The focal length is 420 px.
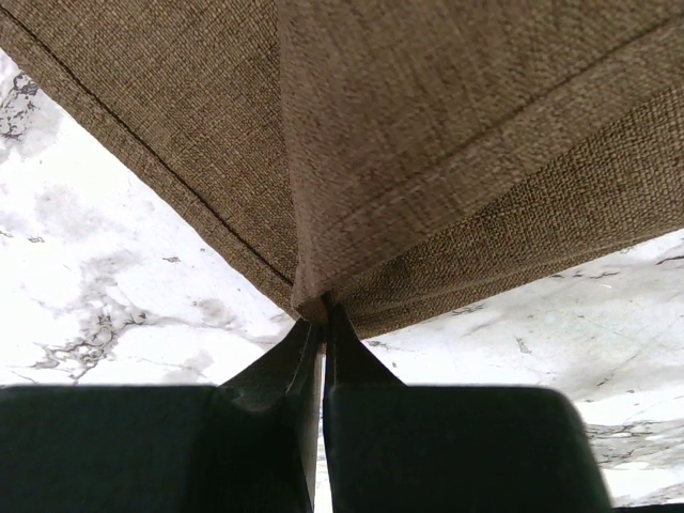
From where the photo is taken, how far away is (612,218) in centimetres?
9.9

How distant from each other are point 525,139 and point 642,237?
4.9 centimetres

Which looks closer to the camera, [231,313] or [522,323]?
[522,323]

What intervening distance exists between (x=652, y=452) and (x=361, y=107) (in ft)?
0.659

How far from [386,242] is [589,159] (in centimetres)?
4.8

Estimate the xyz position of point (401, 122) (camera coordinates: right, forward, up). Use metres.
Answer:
(0.011, 0.082, 0.027)

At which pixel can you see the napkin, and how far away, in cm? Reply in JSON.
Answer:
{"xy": [428, 161], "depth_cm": 8.4}

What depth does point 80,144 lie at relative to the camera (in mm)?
125

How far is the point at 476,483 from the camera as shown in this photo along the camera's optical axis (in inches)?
1.13

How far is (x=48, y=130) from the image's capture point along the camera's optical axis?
0.405 feet

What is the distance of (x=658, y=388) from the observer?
15.5 centimetres

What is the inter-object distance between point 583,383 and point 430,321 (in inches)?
2.63

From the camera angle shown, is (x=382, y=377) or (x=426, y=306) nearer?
(x=382, y=377)

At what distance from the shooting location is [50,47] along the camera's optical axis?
4.03 inches

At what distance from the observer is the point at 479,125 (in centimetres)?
8.0

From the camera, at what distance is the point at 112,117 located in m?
0.110

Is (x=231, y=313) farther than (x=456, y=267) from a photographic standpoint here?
Yes

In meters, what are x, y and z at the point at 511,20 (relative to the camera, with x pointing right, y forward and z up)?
(0.029, 0.071, 0.041)
